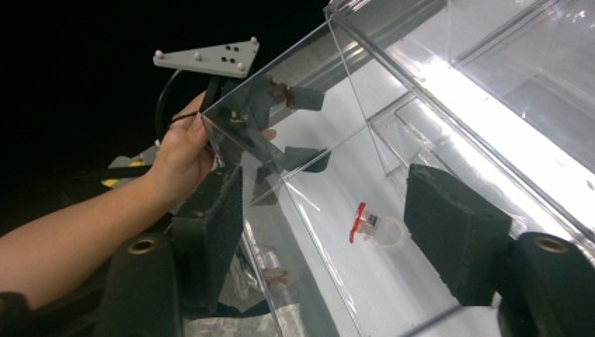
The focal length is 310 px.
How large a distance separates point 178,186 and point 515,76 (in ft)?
1.205

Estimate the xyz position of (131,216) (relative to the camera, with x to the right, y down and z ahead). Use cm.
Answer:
(-17.5, 5.2, 32.0)

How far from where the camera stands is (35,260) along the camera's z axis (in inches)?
12.13

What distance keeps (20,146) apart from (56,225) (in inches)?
40.77

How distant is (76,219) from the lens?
320 mm

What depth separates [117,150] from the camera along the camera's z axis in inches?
50.56

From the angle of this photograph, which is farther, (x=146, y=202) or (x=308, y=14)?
(x=308, y=14)

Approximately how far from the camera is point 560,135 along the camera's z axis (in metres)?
0.284

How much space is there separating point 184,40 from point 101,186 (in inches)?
29.95

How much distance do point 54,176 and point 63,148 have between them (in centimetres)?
11.3

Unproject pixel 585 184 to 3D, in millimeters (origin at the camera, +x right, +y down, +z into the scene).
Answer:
(247, 14, 259)

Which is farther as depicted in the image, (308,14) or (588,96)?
(308,14)

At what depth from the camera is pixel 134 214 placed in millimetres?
319

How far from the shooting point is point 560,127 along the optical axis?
11.31 inches

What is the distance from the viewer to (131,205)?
1.039 ft

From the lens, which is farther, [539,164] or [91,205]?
[91,205]

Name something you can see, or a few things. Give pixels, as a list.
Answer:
- small ring (379, 228)
- clear box (448, 90)

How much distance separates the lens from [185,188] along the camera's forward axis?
309 millimetres
